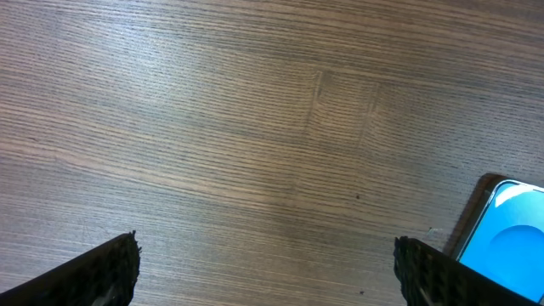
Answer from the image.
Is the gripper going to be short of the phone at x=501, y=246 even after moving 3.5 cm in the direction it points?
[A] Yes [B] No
[A] Yes
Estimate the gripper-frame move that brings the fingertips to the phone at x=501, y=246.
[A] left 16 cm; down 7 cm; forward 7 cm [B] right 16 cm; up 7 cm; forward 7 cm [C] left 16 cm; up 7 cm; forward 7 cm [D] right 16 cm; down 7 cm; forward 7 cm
[D] right 16 cm; down 7 cm; forward 7 cm
